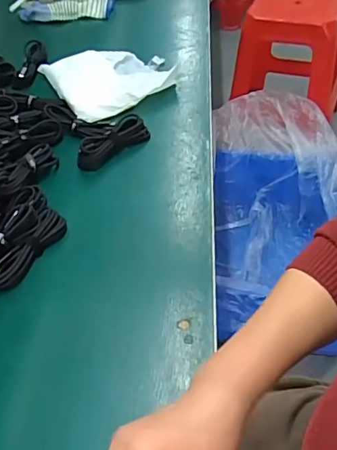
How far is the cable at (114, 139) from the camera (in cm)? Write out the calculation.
Endpoints: (76, 162), (144, 124)
Physical size ≈ 10.3 cm
Apparent size = √((144 - 76)² + (162 - 124)²) = 78 px
Focal length ≈ 480 px
Distance = focal length × physical size / apparent size = 480 × 10.3 / 78 = 63.4 cm
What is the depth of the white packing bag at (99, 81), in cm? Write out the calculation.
Endpoints: (65, 102), (177, 65)
Physical size ≈ 18.7 cm
Apparent size = √((177 - 65)² + (102 - 65)²) = 118 px
Distance = focal length × physical size / apparent size = 480 × 18.7 / 118 = 76.1 cm
